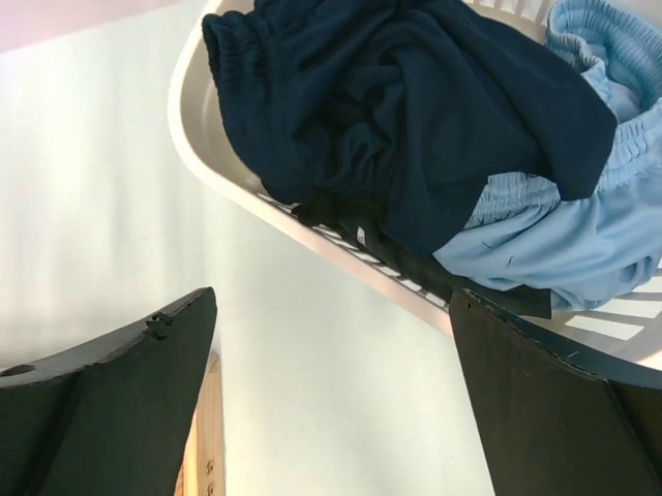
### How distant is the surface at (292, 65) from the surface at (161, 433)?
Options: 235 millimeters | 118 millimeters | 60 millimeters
235 millimeters

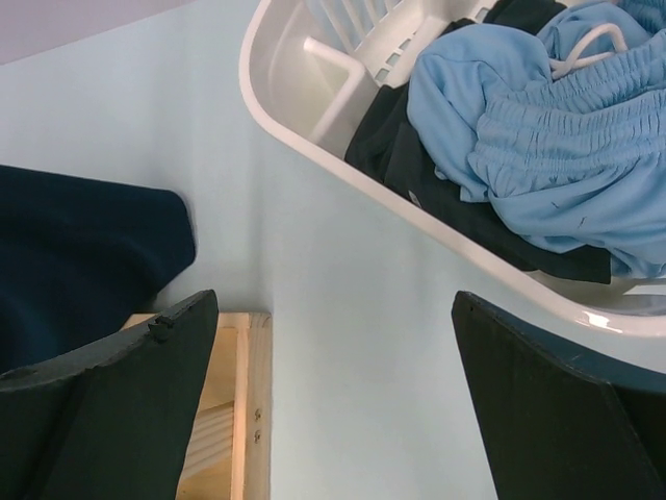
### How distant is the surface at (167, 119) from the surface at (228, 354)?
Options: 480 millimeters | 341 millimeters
341 millimeters

